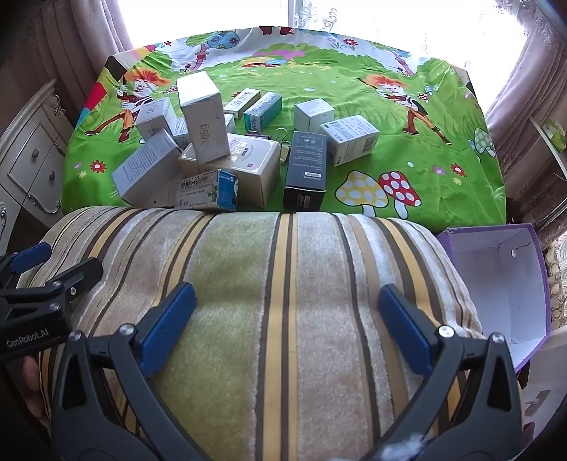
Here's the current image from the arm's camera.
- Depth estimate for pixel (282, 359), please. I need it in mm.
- I'd estimate 81 mm.
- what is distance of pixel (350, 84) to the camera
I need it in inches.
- The camera is 15.2 in from pixel (350, 84).
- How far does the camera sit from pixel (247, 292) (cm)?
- It's roughly 10.9 cm from the lens.
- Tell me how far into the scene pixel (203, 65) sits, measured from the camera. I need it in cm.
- Pixel (203, 65) sits about 45.5 cm away.
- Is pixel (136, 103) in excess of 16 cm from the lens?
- yes
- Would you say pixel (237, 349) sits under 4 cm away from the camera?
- no
